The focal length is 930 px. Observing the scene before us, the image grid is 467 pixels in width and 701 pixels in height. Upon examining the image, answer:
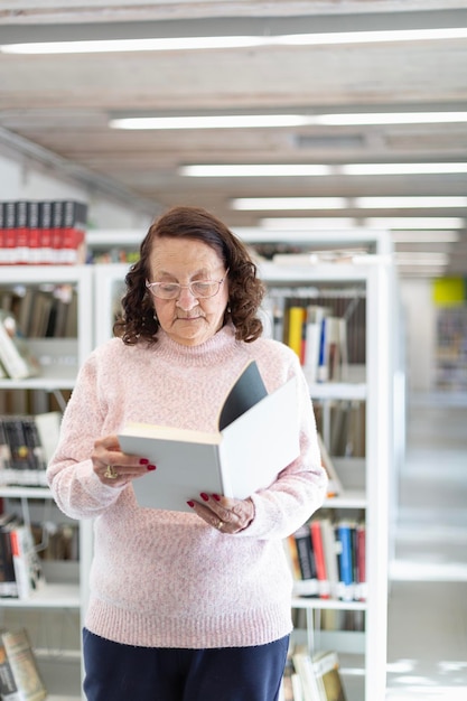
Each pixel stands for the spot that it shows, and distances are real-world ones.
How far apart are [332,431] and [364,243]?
1040 millimetres

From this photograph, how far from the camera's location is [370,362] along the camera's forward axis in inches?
133

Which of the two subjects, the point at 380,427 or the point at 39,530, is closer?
the point at 380,427

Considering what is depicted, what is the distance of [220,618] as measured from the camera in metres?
1.71

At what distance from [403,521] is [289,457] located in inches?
281

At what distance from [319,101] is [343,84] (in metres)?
0.38

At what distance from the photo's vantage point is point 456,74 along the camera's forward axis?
5.35 m

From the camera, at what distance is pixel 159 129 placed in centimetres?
672

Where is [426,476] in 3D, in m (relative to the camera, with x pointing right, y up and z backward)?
(2.34, -1.53, -11.30)

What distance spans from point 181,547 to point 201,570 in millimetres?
56

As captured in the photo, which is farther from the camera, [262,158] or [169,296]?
[262,158]

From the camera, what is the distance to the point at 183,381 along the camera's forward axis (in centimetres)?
181

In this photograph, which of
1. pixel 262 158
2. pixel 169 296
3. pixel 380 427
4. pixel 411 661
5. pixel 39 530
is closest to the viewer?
pixel 169 296

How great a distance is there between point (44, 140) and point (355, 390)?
4.87m

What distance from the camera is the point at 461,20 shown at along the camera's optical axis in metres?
4.04

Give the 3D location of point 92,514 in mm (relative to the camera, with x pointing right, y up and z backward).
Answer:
(-266, -310, -1754)

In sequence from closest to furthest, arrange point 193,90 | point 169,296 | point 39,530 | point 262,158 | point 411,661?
point 169,296 < point 39,530 < point 411,661 < point 193,90 < point 262,158

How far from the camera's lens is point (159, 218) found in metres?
1.85

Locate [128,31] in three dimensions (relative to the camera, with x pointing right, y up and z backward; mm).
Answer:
(-483, 1462, -4262)

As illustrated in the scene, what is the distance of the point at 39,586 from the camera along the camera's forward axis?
3.77 meters

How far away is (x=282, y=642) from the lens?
5.82 feet

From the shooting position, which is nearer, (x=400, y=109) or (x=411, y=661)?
(x=411, y=661)

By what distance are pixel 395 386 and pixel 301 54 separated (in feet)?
12.1
